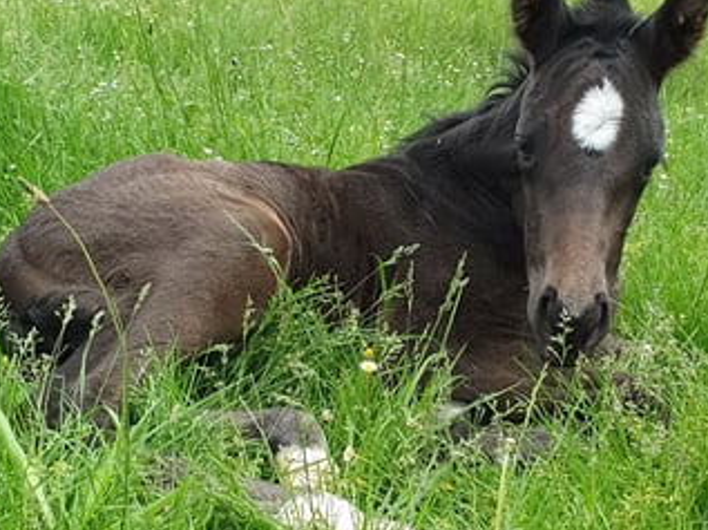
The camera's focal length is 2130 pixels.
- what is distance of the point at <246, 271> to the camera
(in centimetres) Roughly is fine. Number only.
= 244
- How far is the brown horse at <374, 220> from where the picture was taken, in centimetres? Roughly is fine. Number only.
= 265
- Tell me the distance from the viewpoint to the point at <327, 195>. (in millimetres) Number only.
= 2648
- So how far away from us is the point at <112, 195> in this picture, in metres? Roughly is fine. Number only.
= 2.49
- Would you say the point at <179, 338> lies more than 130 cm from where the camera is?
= Yes
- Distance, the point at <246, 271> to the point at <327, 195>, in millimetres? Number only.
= 244
